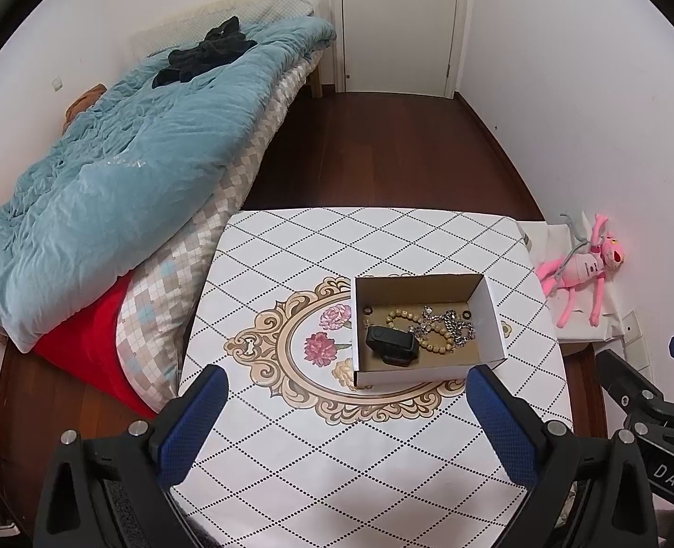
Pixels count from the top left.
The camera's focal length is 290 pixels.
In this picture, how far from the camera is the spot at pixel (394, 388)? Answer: 33.5 centimetres
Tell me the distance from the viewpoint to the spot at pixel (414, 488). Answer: 26.1 centimetres
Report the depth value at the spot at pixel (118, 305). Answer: 36.3 centimetres
